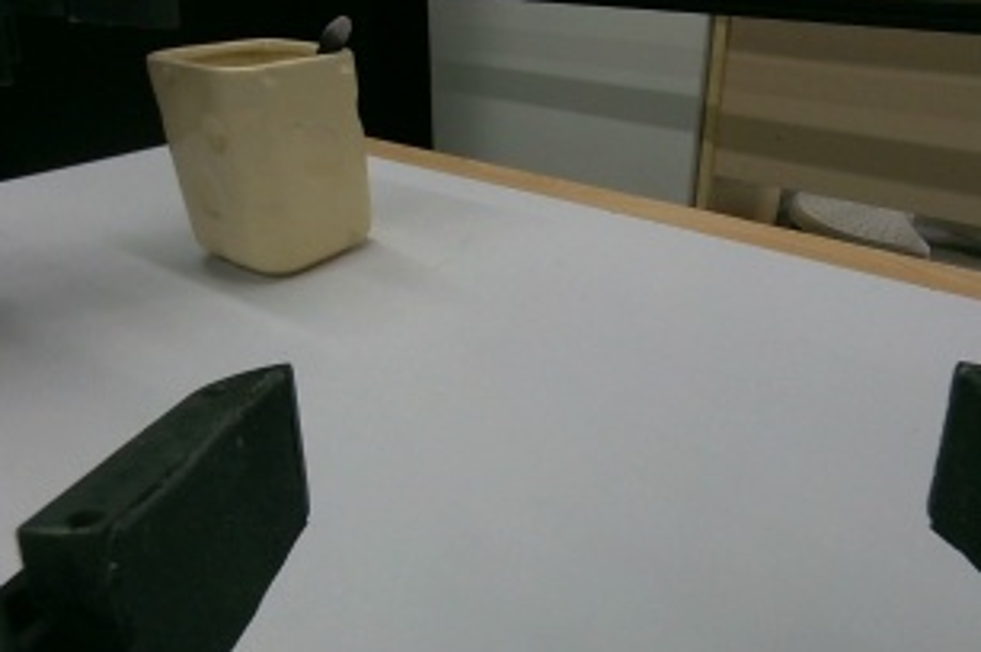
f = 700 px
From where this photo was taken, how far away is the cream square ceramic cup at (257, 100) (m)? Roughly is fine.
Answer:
0.33 metres.
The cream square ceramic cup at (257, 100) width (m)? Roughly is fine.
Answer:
0.10 metres.
